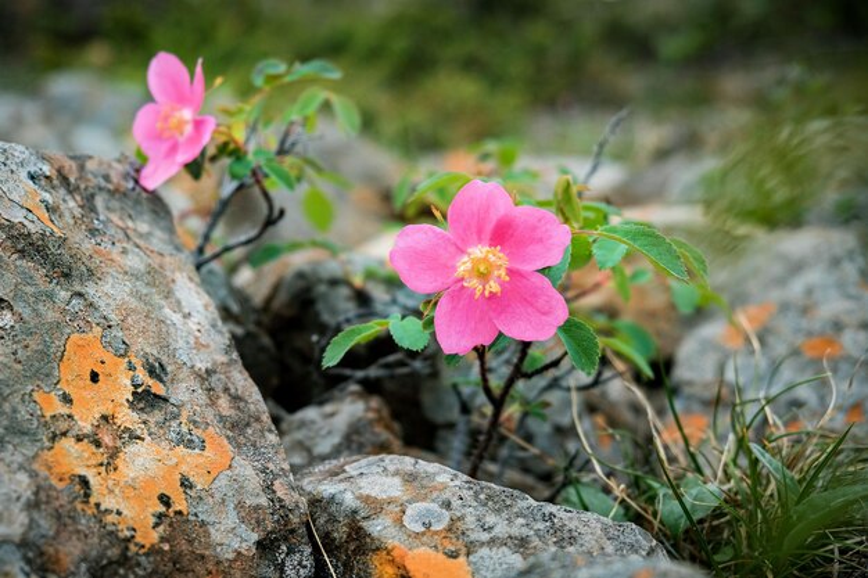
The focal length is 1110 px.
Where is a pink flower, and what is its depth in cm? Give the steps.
Pixel: (485, 269)
Edges: (404, 228), (567, 312)
Size in the image = sqrt((567 - 404)**2 + (312 - 228)**2) = 183 px
True size ~ 5.3 cm
Distance from the camera = focal length * true size / size in the image = 1110 * 5.3 / 183 = 32.1 cm
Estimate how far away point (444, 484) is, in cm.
32.3
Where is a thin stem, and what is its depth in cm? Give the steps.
Pixel: (497, 412)
Edges: (470, 476), (527, 343)
Size in the image = sqrt((527 - 470)**2 + (476 - 343)**2) = 145 px
True size ~ 4.7 cm
Distance from the camera = focal length * true size / size in the image = 1110 * 4.7 / 145 = 36.0 cm
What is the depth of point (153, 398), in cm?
31.4
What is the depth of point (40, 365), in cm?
29.8
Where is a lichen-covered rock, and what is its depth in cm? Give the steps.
Pixel: (337, 428)
Edges: (280, 435), (394, 422)
Size in the image = sqrt((394 - 280)**2 + (435 - 422)**2) = 115 px
True size ~ 4.2 cm
Distance from the camera = focal length * true size / size in the image = 1110 * 4.2 / 115 = 40.5 cm
